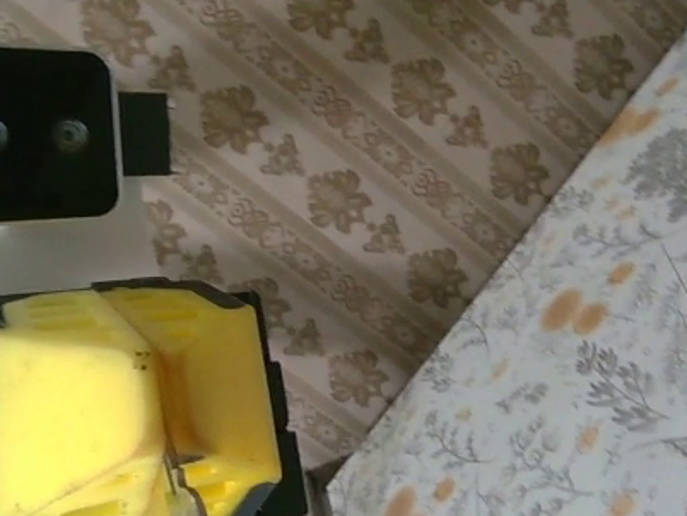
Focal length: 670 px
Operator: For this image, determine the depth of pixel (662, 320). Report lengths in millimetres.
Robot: 408 mm
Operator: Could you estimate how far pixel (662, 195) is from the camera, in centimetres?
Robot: 49.7 cm
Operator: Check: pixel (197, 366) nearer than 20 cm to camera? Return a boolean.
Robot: true
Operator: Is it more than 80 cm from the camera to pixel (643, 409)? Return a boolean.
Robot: false
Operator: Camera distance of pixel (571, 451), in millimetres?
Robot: 400 mm
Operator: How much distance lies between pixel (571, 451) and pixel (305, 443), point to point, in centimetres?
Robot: 39.6 cm
